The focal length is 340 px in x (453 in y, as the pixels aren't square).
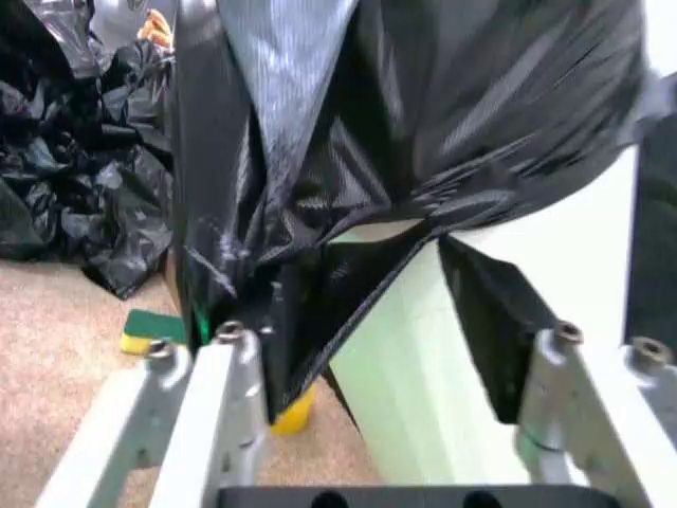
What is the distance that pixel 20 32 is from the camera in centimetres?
58.1

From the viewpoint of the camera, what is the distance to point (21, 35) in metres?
0.586

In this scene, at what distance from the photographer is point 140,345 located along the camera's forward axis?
584 mm

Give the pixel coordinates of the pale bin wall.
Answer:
(423, 370)

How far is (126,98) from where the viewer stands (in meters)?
0.798

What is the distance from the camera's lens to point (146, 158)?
2.615ft

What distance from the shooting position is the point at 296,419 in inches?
22.96

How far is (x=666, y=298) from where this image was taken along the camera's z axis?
331 millimetres

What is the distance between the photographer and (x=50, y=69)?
0.647m
